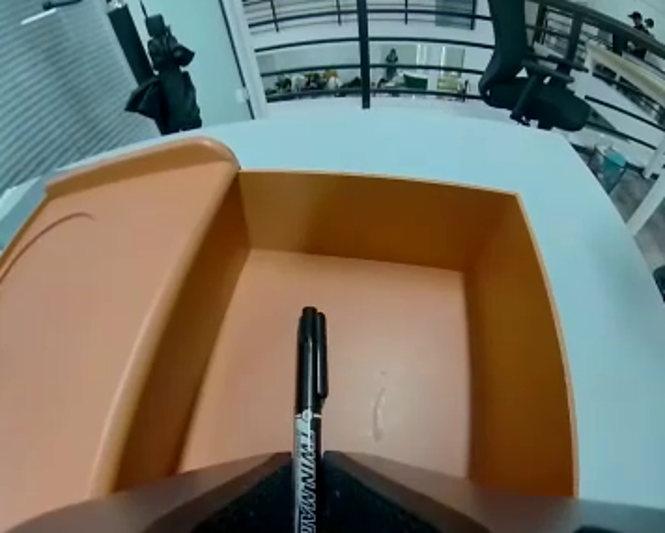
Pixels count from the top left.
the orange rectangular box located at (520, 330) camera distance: 3.9 inches
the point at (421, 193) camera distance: 5.1 inches
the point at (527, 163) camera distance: 9.4 inches
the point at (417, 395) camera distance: 4.6 inches
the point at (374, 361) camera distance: 5.0 inches
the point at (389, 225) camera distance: 5.7 inches
